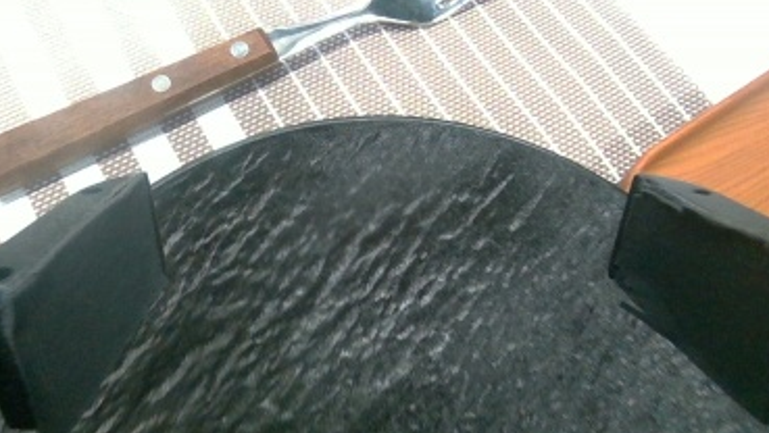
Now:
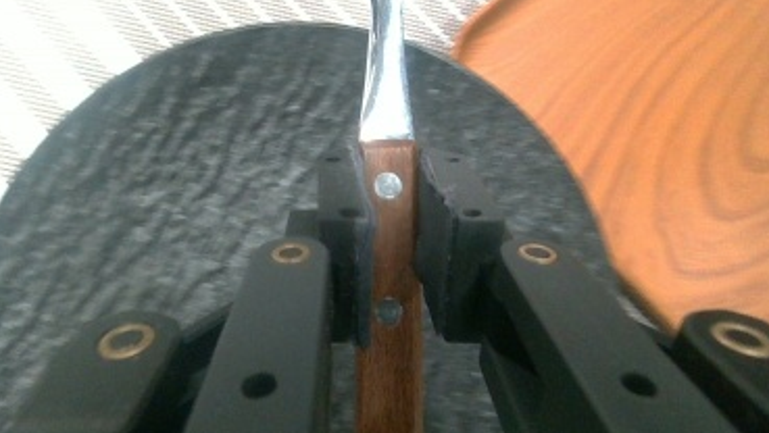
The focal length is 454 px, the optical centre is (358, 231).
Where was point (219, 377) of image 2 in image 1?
on the gripper
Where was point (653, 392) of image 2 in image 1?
on the gripper
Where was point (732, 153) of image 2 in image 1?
out of view
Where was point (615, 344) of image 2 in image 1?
on the gripper
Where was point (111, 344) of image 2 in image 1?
on the gripper
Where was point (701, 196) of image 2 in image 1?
out of view
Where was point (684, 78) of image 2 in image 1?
out of view
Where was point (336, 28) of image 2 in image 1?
[493, 136]
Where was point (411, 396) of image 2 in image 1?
out of view
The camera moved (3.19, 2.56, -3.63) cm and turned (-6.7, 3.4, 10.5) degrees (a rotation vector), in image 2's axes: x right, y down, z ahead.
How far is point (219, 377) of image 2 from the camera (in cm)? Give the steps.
Match in image 1: it moves with the camera, so can't triangulate
Estimated depth ~ 5.5 cm
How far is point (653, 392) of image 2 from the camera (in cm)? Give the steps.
Match in image 1: it moves with the camera, so can't triangulate
Estimated depth ~ 5.3 cm
